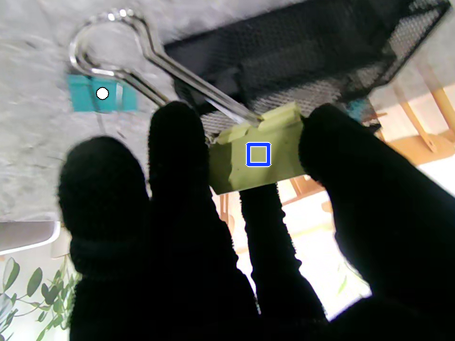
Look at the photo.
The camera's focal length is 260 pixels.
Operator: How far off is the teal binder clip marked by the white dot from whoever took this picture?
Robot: Roughly 8.2 inches from the viewpoint.
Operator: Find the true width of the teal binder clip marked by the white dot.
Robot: That'd be about 1.1 inches.
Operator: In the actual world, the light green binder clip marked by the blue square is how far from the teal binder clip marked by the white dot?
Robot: Just about 6.5 inches.
